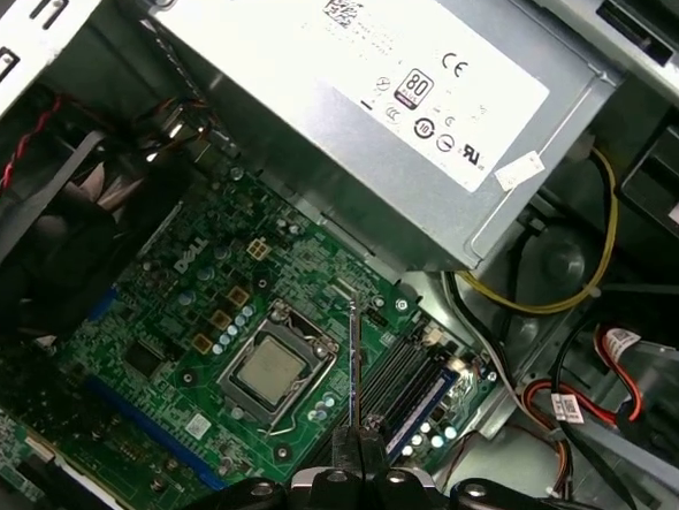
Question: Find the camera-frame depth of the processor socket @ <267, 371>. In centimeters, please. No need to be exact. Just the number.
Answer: 28

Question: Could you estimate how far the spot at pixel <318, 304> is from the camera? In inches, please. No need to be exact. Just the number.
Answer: 11

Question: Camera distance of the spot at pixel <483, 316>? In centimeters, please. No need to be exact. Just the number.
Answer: 30

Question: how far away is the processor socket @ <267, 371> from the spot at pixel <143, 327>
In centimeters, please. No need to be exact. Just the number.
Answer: 8

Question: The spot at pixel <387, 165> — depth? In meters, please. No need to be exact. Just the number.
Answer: 0.15

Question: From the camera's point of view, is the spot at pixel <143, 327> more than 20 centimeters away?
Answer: yes

